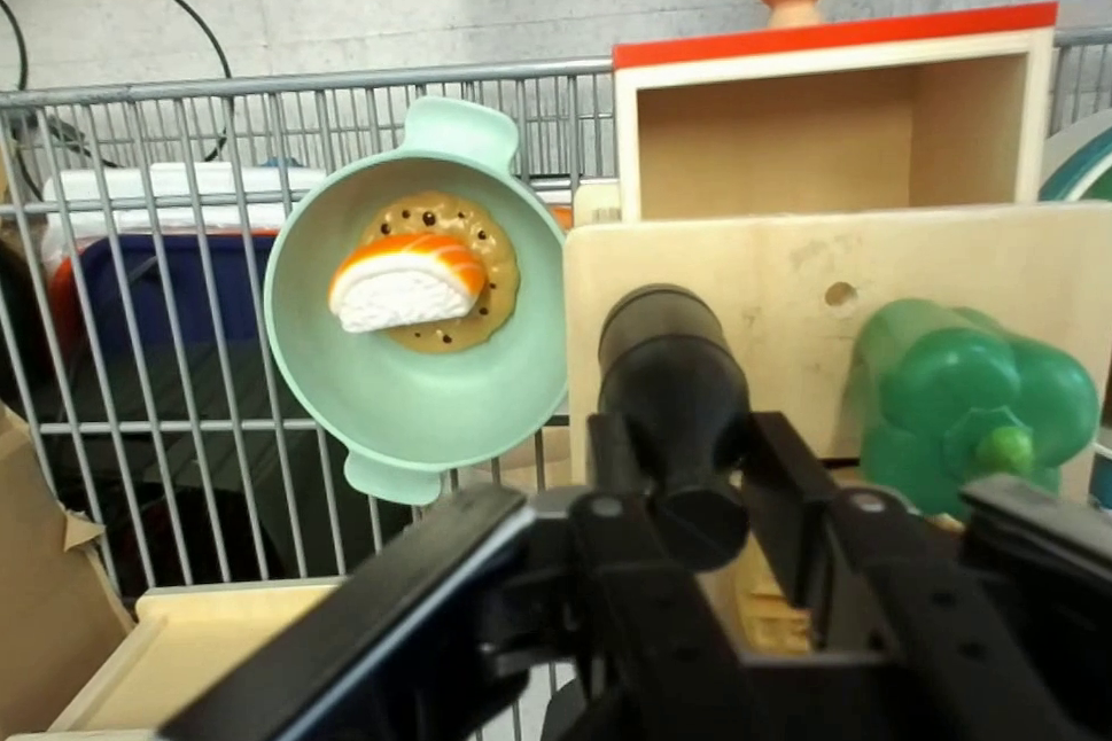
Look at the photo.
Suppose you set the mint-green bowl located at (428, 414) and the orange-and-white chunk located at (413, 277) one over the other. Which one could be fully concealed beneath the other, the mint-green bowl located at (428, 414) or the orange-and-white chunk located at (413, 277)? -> The orange-and-white chunk.
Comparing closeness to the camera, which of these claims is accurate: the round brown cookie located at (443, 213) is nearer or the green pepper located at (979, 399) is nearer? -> The green pepper is nearer.
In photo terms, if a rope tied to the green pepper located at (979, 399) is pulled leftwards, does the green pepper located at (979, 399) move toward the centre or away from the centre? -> Toward the centre.
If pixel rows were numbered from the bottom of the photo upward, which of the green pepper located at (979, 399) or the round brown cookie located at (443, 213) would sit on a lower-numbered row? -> The green pepper.
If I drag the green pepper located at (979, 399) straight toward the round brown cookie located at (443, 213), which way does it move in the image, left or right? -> Left.
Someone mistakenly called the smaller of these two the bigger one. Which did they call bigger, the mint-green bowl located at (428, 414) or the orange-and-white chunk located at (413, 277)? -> The orange-and-white chunk.
